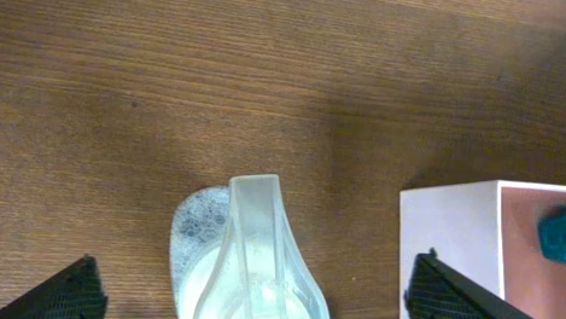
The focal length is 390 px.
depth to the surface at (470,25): 34 centimetres
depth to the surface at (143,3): 27 centimetres
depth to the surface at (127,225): 25 centimetres
